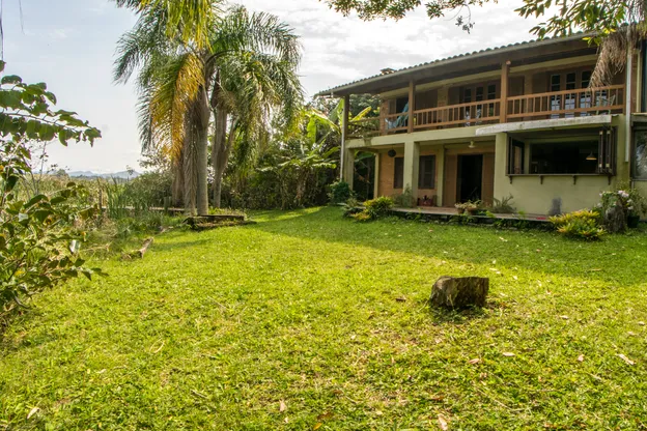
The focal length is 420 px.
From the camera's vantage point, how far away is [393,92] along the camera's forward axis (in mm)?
18734

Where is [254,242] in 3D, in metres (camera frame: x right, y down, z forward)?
(-1.44, 0.56, 9.46)

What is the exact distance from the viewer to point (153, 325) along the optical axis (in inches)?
178

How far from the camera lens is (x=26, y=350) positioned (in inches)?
162

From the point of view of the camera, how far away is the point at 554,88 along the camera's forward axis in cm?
1376

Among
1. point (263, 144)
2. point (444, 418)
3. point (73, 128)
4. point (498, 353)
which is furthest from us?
point (263, 144)

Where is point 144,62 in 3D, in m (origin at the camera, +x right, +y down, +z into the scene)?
(-5.67, -4.96, 14.06)

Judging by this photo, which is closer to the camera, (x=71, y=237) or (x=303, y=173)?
(x=71, y=237)

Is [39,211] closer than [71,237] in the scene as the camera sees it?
Yes

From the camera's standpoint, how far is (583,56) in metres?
12.4

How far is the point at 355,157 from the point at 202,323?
1581 cm

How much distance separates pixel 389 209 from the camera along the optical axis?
546 inches

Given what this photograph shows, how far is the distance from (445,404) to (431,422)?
0.21m

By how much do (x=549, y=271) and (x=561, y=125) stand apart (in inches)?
287

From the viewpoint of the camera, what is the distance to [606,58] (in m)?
9.74

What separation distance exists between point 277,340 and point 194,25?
2979 millimetres

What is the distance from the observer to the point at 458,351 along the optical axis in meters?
3.53

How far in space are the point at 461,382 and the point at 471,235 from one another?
693cm

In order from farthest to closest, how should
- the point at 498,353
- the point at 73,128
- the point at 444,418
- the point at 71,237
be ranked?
the point at 71,237 > the point at 498,353 > the point at 444,418 > the point at 73,128

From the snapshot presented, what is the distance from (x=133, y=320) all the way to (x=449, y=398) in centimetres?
331

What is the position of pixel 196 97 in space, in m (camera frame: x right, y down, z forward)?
(-3.54, -3.37, 12.30)

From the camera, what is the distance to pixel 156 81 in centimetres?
1191
